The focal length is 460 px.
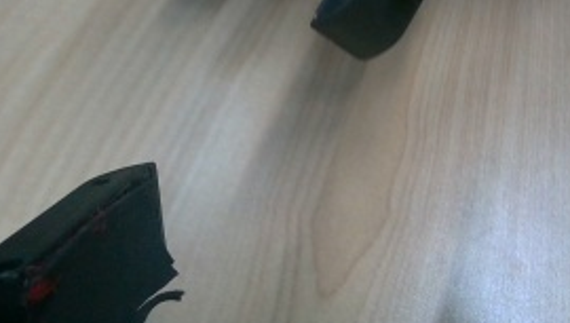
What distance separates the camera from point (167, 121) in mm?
168

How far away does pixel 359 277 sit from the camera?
132 millimetres

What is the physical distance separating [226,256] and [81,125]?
74mm

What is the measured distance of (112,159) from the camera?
0.528 feet

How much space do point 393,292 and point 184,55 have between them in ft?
0.390

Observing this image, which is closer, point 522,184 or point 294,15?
point 522,184

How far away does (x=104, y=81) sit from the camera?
0.591 ft

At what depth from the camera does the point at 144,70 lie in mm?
182

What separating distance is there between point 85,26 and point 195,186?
0.092 m

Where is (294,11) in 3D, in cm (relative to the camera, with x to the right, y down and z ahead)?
(0.5, -6.3, 19.5)

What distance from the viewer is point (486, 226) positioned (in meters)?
0.137

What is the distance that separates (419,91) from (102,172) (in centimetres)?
11.4

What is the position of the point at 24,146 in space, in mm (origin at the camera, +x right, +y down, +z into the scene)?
(-88, -5, 166)

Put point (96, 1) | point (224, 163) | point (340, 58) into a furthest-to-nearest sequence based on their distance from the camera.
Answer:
point (96, 1) → point (340, 58) → point (224, 163)

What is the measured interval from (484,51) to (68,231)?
166mm

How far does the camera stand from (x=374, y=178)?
5.89 inches

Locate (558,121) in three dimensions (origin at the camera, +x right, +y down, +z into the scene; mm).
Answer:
(100, -15, 157)

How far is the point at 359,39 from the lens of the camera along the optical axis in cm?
11.2

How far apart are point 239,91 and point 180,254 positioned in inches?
2.53

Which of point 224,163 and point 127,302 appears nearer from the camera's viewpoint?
point 127,302

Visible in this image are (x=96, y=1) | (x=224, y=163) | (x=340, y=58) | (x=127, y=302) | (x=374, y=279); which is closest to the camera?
(x=127, y=302)

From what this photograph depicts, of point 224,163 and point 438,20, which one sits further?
point 438,20

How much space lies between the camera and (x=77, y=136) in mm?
167
